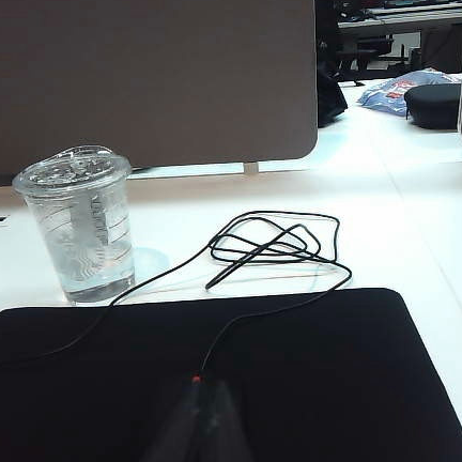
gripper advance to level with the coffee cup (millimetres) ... 271
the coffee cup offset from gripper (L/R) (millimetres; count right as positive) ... -144
